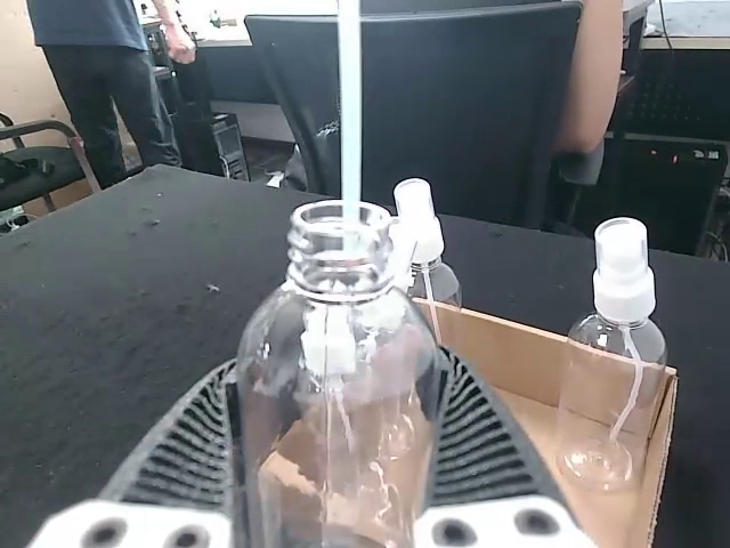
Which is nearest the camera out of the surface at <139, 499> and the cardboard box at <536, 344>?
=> surface at <139, 499>
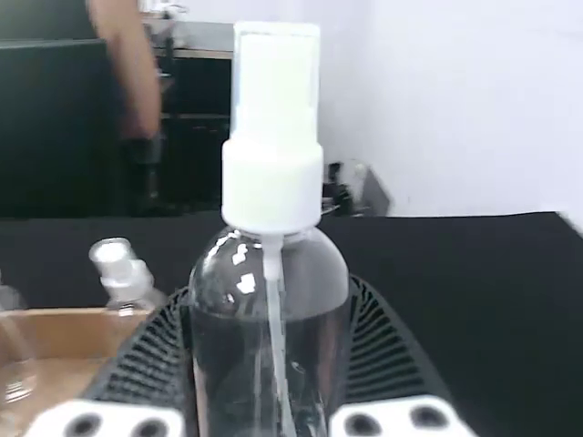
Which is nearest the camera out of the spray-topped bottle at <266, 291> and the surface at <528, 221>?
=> spray-topped bottle at <266, 291>
